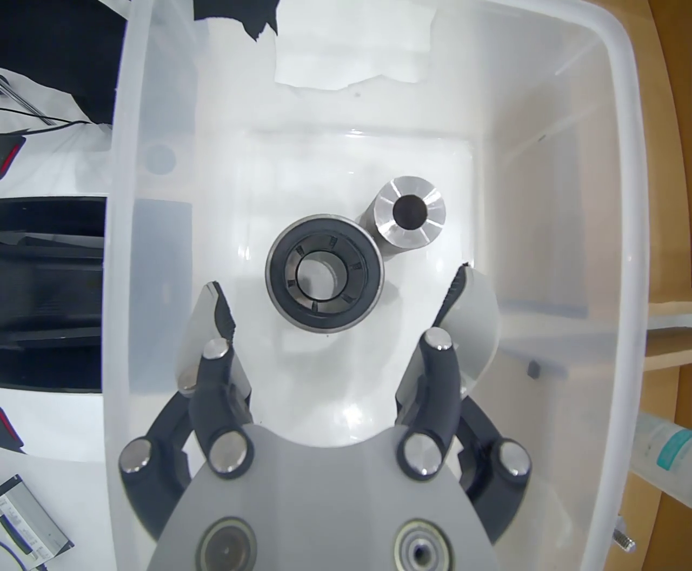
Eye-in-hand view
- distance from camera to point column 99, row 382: 40.8 centimetres
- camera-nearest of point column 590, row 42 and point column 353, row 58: Point column 590, row 42
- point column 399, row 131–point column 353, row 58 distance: 6.5 centimetres
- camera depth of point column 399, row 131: 18.3 centimetres
